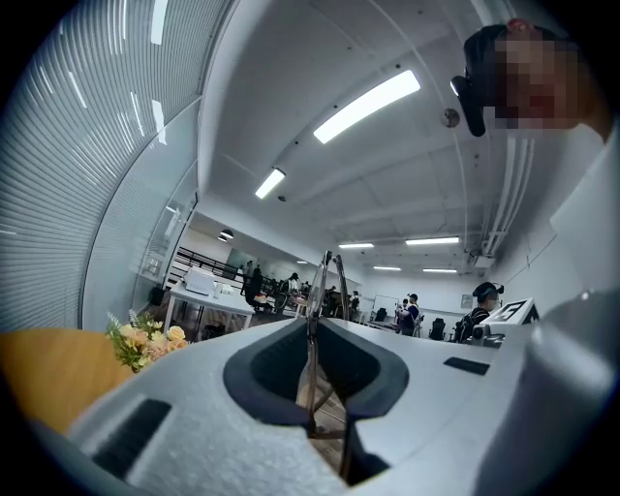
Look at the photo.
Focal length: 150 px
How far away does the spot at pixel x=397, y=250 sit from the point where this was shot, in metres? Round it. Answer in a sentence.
The spot at pixel x=397, y=250 is at a depth of 5.43 metres.
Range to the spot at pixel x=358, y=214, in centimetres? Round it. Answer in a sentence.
In this image, the depth of the spot at pixel x=358, y=214 is roughly 429 centimetres.
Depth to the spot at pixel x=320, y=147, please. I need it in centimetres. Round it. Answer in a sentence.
From the viewpoint of this photo, the spot at pixel x=320, y=147 is 257 centimetres away.
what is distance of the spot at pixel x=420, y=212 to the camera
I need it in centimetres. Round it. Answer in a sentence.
The spot at pixel x=420, y=212 sits 325 centimetres from the camera.
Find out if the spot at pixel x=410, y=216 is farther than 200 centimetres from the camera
Yes.
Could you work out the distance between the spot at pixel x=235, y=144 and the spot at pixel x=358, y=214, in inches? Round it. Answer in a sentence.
From the spot at pixel x=235, y=144 to the spot at pixel x=358, y=214 it is 149 inches.
